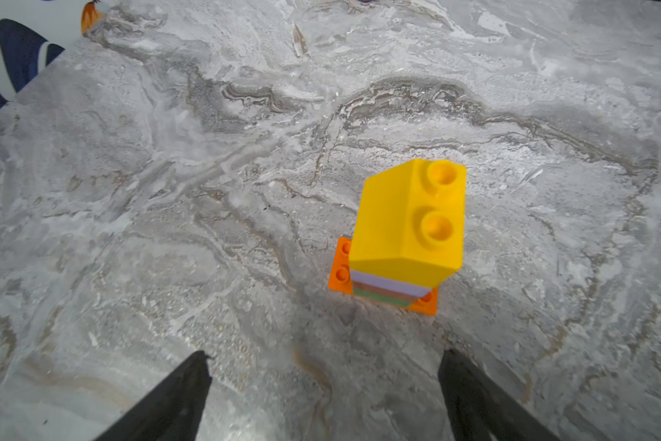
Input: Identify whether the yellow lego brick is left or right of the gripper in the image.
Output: right
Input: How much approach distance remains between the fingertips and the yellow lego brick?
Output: 1.5 centimetres
